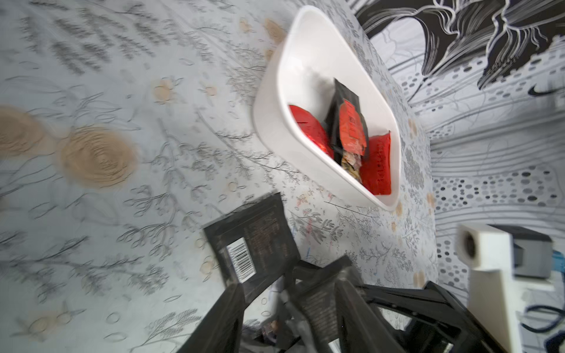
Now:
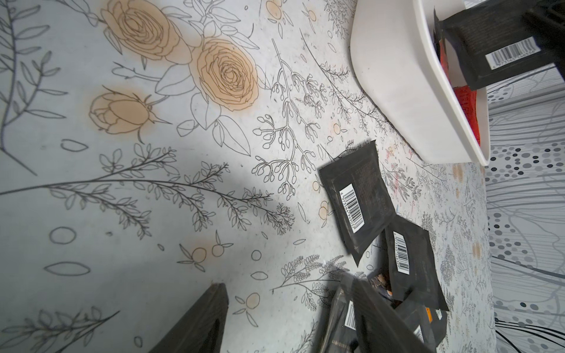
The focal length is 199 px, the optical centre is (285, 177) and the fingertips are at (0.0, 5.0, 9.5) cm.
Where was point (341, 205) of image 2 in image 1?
[228, 258]
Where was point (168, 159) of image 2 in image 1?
[14, 241]
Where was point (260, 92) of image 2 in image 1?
[137, 166]
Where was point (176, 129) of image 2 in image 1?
[28, 213]
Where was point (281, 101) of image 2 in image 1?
[162, 171]
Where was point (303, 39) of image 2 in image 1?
[198, 113]
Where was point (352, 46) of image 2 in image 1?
[255, 113]
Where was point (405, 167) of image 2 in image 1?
[322, 210]
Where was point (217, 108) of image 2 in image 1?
[82, 188]
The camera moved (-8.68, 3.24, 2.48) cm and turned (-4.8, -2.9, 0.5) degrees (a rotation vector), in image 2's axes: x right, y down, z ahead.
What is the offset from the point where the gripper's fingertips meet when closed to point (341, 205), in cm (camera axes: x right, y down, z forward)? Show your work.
Match in image 1: (228, 258)
Lens distortion: small
With the camera's turn undone = (228, 258) rotated by (4.8, 2.9, -0.5) degrees = (241, 239)
Shift in x = 241 − 341 = -100 px
Pixels from centre = 241 − 285 = -44 px
Depth = (focal length × move right − pixels from centre × move ahead) ÷ shift = (199 × (-8.68) − (-44) × 2.48) ÷ (-100) = (-1727.32 − (-109.12)) ÷ (-100) = -1618.2 ÷ (-100) = 16.2 cm
Right of the camera ≈ 4.6 cm
Down from the camera ≈ 2.1 cm
Offset = (right, down, depth) − fingertips = (4.6, 2.1, 16.2) − (0.0, 5.0, 9.5) = (4.6, -2.9, 6.7) cm
If I closed now, would that point be between the fingertips? no
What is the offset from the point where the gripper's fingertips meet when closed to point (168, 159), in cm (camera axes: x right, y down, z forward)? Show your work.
Match in image 1: (14, 241)
Lens distortion: small
With the camera's turn undone = (14, 241) rotated by (4.8, 2.9, -0.5) degrees = (47, 222)
Shift in x = 47 − 168 = -121 px
Pixels from centre = 47 − 285 = -238 px
Depth = (focal length × move right − pixels from centre × move ahead) ÷ shift = (199 × (-8.68) − (-238) × 2.48) ÷ (-121) = (-1727.32 − (-590.24)) ÷ (-121) = -1137.08 ÷ (-121) = 9.4 cm
Right of the camera = (x − centre x) × depth ÷ focal length = (168 − 285) × 9.4 ÷ 199 = -5.5 cm
Down from the camera = (y − centre y) × depth ÷ focal length = (159 − 177) × 9.4 ÷ 199 = -0.9 cm
Offset = (right, down, depth) − fingertips = (-5.5, -0.9, 9.4) − (0.0, 5.0, 9.5) = (-5.5, -5.9, -0.1) cm
If I closed now, would that point be between the fingertips? no
